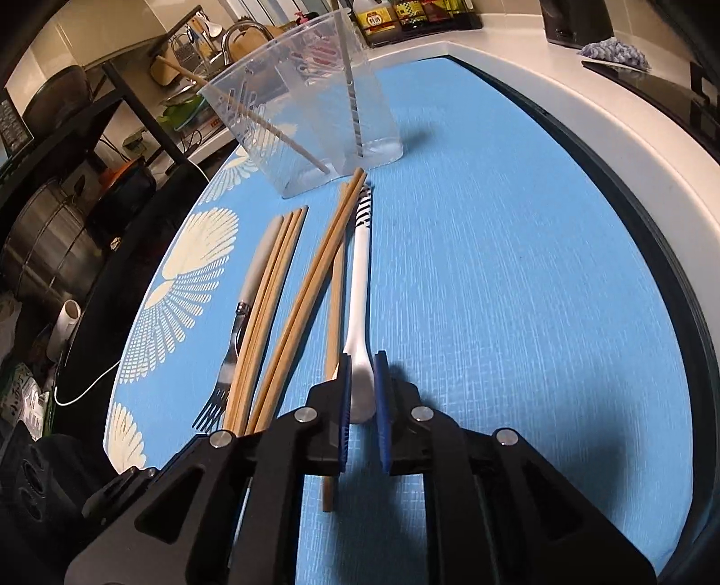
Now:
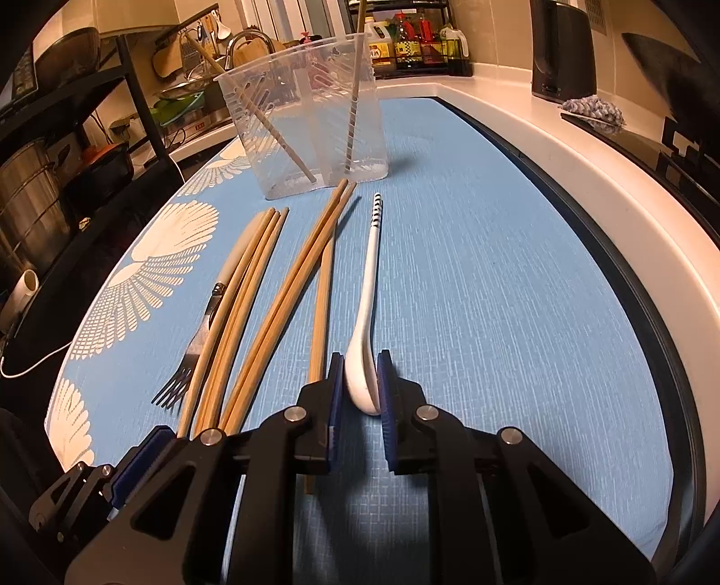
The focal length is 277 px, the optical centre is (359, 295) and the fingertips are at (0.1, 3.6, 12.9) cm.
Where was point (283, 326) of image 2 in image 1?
[298, 343]
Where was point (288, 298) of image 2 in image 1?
[301, 313]
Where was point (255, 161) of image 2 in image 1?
[262, 162]
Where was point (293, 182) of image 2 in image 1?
[306, 176]
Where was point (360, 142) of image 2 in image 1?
[366, 127]
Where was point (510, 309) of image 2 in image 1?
[537, 317]
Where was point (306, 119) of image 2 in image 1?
[302, 110]
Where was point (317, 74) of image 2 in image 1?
[299, 65]
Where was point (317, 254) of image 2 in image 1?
[328, 263]
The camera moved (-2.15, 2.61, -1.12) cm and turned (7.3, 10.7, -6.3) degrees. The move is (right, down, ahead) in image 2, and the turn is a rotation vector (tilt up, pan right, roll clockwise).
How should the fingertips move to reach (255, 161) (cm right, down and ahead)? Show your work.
Same point in image 1: (262, 162)
Lens distortion: too large to triangulate
Depth ≈ 25.5 cm
Right of the camera ≈ -11.0 cm
Down from the camera ≈ -14.2 cm
Offset = (right, down, depth) - fingertips = (-11.0, -14.2, 25.5) - (0.1, 3.6, 12.9) = (-11.1, -17.8, 12.6) cm
Would closing now pinch that exact spot? no
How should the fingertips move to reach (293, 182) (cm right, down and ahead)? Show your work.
Same point in image 1: (306, 176)
Lens distortion: too large to triangulate
Depth ≈ 27.2 cm
Right of the camera ≈ -7.1 cm
Down from the camera ≈ -12.0 cm
Offset = (right, down, depth) - fingertips = (-7.1, -12.0, 27.2) - (0.1, 3.6, 12.9) = (-7.2, -15.6, 14.3) cm
Would closing now pinch that exact spot? no
